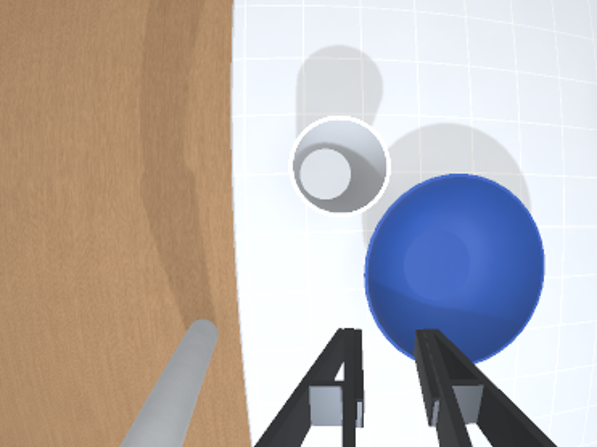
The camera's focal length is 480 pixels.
Tell me how far into the scene the bowl at pixel [456, 266] sits, measured from the camera.
Options: 0.47 meters | 0.79 meters | 2.23 meters | 1.33 meters
Answer: 0.47 meters
Which object, the spot at pixel [13, 224] or the spot at pixel [427, 159], has more distance to the camera?
Options: the spot at pixel [427, 159] | the spot at pixel [13, 224]
Answer: the spot at pixel [13, 224]
The cup at pixel [340, 166] from the bowl at pixel [456, 266], distance?
Options: 0.07 meters | 0.11 meters | 0.16 meters
Answer: 0.16 meters
What depth does the camera see the spot at pixel [425, 304] at?
Options: 0.47 meters | 0.31 meters
Answer: 0.47 meters
The cup at pixel [340, 166] is it farther from camera than the spot at pixel [76, 444]?
Options: No | Yes
Answer: No
how far away is the spot at pixel [13, 224] from the spot at pixel [444, 156]
Options: 2.36 meters | 1.33 meters
Answer: 1.33 meters
What's the range from the camera to the spot at pixel [351, 285]?
Options: 0.26 meters | 0.47 meters | 0.86 meters
Answer: 0.47 meters
